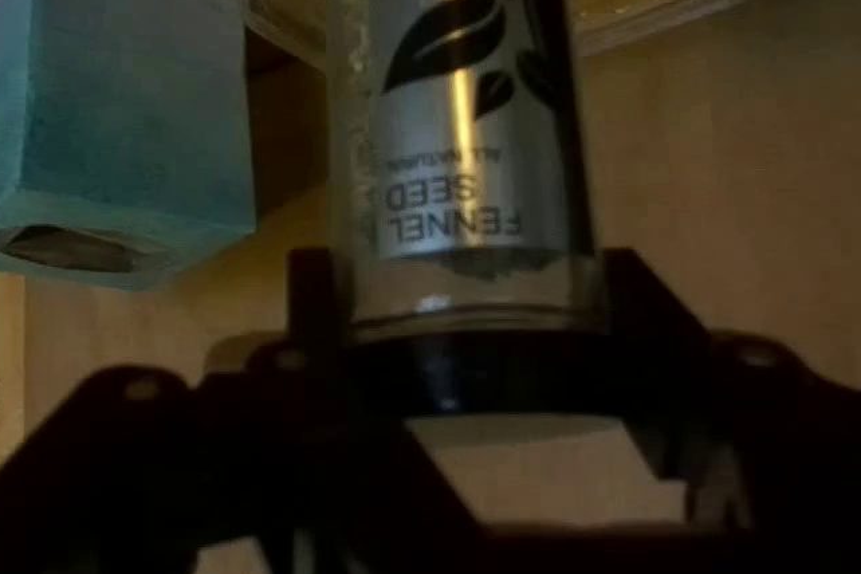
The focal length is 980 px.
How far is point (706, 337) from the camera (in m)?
0.132
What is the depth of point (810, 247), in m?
0.369
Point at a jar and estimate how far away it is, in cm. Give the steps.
Location: (459, 179)
Opposite edges: (330, 124), (574, 96)
Span in the image = √((574 − 330)² + (124 − 96)²) = 246 px
Physical span ≈ 4.0 cm
Distance = focal length × physical span ÷ span in the image = 980 × 4.0 ÷ 246 = 15.9 cm
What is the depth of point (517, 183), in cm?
14.9
